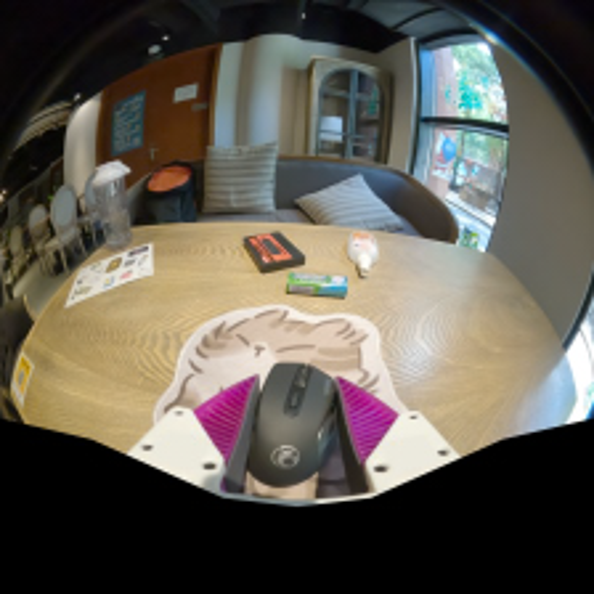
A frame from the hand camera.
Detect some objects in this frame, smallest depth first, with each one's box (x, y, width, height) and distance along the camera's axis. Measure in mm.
1. cat-shaped mouse pad: [154, 305, 252, 117], 253 mm
2. green and blue box: [286, 273, 61, 24], 330 mm
3. white sticker sheet: [64, 244, 90, 64], 388 mm
4. black and red cassette: [244, 231, 61, 42], 404 mm
5. white bottle: [347, 231, 32, 47], 407 mm
6. black bag: [146, 162, 50, 61], 1022 mm
7. gray sofa: [127, 156, 332, 88], 1129 mm
8. striped pillow: [294, 175, 109, 56], 1150 mm
9. striped pillow: [202, 143, 76, 69], 1168 mm

